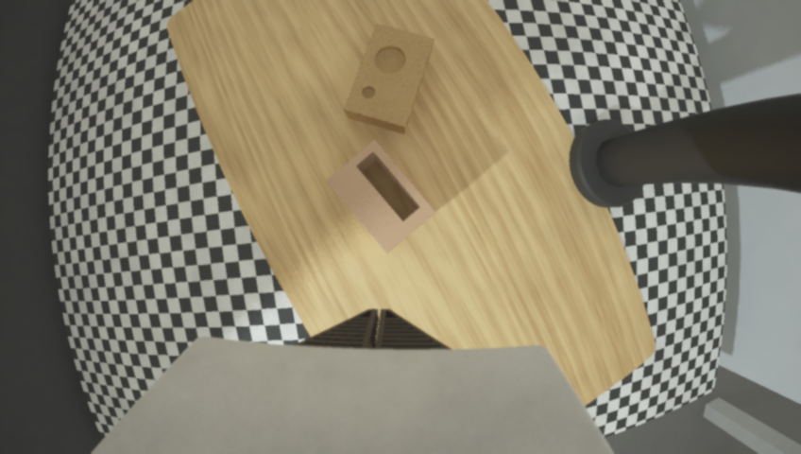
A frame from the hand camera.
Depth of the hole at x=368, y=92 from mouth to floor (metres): 0.005
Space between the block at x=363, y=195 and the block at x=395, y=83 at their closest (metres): 0.021
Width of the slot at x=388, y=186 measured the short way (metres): 0.018
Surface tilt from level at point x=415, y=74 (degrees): 1
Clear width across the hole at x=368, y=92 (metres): 0.012
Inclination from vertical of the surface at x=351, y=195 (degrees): 90
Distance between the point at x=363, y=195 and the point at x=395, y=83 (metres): 0.104
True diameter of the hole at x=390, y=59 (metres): 0.028
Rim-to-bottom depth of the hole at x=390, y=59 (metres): 0.006
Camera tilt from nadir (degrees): 2
